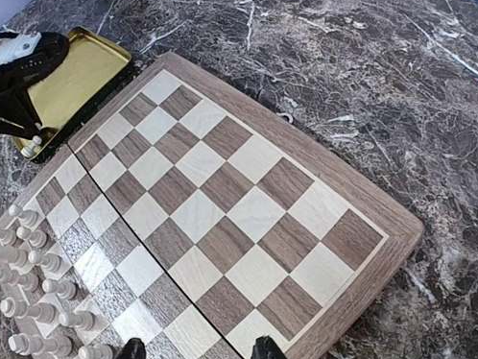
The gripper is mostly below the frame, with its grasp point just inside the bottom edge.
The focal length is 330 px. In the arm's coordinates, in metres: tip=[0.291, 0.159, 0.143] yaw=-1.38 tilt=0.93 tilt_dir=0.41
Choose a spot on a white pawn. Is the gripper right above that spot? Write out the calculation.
White pawn: at (65, 290)
Where the gripper would land: (251, 343)
Error right in the image: about -0.141 m
Error up in the image: about 0.036 m
Image right, in the arm's axes = (cos(yaw), sin(yaw)) = (cos(-1.38), sin(-1.38)) = (0.190, -0.982)
Image up, in the arm's axes = (-sin(yaw), cos(yaw)) = (0.982, 0.190)
Move = error right * image right + error up * image up = -0.141 * (0.190, -0.982) + 0.036 * (0.982, 0.190) = (0.009, 0.145) m
Goal = tip + move = (0.291, 0.159) + (0.009, 0.145) = (0.300, 0.304) m
Distance to move = sqrt(0.009^2 + 0.145^2) = 0.145 m
Lined up (within 0.02 m)? 0.145 >= 0.02, so no
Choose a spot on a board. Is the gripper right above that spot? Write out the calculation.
Board: at (205, 227)
Where the gripper would land: (251, 343)
Error right in the image: about -0.028 m
Error up in the image: about 0.081 m
Image right, in the arm's axes = (cos(yaw), sin(yaw)) = (cos(-1.38), sin(-1.38)) = (0.190, -0.982)
Image up, in the arm's axes = (-sin(yaw), cos(yaw)) = (0.982, 0.190)
Move = error right * image right + error up * image up = -0.028 * (0.190, -0.982) + 0.081 * (0.982, 0.190) = (0.074, 0.043) m
Goal = tip + move = (0.291, 0.159) + (0.074, 0.043) = (0.365, 0.202) m
Distance to move = sqrt(0.074^2 + 0.043^2) = 0.086 m
Lined up (within 0.02 m)? 0.086 >= 0.02, so no
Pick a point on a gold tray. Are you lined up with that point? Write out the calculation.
Gold tray: at (95, 60)
Where the gripper would land: (251, 343)
Error right in the image: about -0.181 m
Error up in the image: about 0.329 m
Image right, in the arm's axes = (cos(yaw), sin(yaw)) = (cos(-1.38), sin(-1.38)) = (0.190, -0.982)
Image up, in the arm's axes = (-sin(yaw), cos(yaw)) = (0.982, 0.190)
Move = error right * image right + error up * image up = -0.181 * (0.190, -0.982) + 0.329 * (0.982, 0.190) = (0.289, 0.240) m
Goal = tip + move = (0.291, 0.159) + (0.289, 0.240) = (0.580, 0.399) m
Distance to move = sqrt(0.289^2 + 0.240^2) = 0.376 m
Lined up (within 0.02 m)? 0.376 >= 0.02, so no
